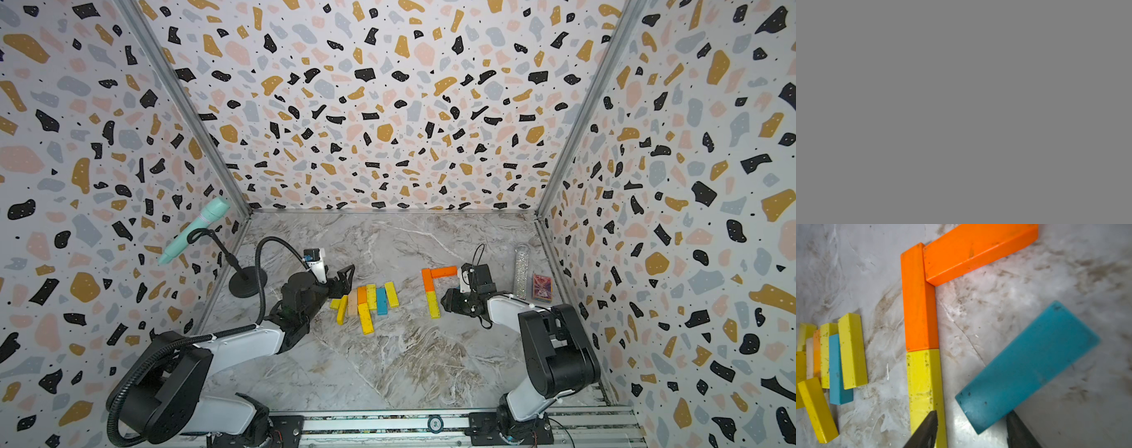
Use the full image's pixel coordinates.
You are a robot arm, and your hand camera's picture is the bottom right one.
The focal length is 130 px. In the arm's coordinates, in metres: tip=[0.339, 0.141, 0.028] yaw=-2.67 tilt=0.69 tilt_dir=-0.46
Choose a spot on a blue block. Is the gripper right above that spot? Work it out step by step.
Blue block: pixel (1028, 366)
Going straight down, the gripper lands at: (973, 418)
Offset right in the picture ≈ 0.037 m
Offset up in the picture ≈ 0.036 m
Picture right, in the arm's axes = (cos(yaw), sin(yaw)) = (cos(-2.67), sin(-2.67)) = (-0.891, -0.454)
Picture up, in the arm's axes = (-sin(yaw), cos(yaw)) = (0.454, -0.891)
Move = offset right × picture right + offset up × picture up = 0.037 × (-0.891, -0.454) + 0.036 × (0.454, -0.891) = (-0.017, -0.049) m
Goal = tip + move = (0.339, 0.141) + (-0.017, -0.049) = (0.322, 0.092) m
Length of the move = √((-0.017)² + (-0.049)²) = 0.052 m
Lined up (within 0.02 m)? 0.052 ≥ 0.02, so no
